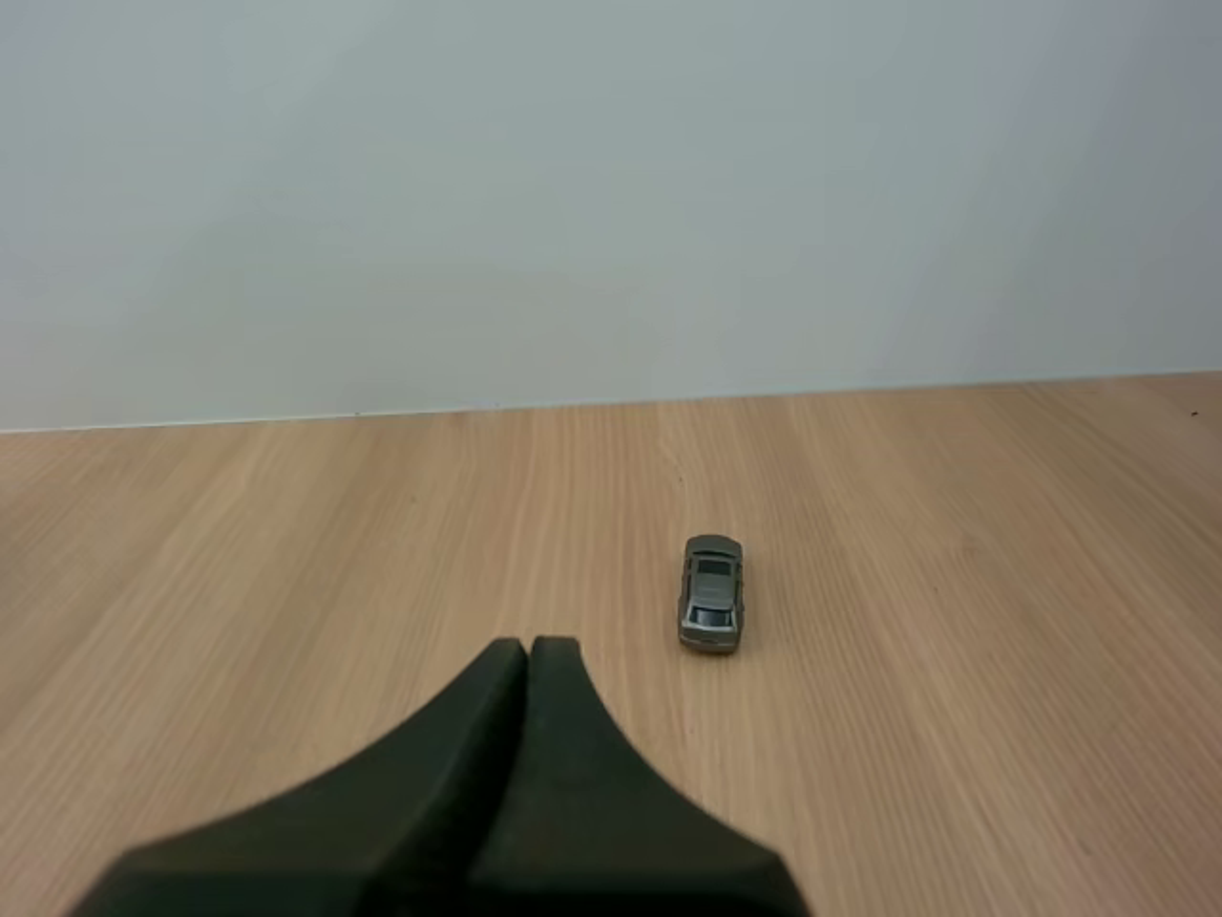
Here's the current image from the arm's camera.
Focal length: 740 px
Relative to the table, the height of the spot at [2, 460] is 0 millimeters.
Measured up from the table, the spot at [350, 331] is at 57 millimeters.
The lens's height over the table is 225 millimeters.
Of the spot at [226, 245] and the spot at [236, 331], the spot at [226, 245] is higher.
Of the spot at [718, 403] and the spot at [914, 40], the spot at [914, 40] is higher.
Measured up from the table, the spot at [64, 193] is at 150 millimeters.
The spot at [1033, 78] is 177 millimeters above the table.
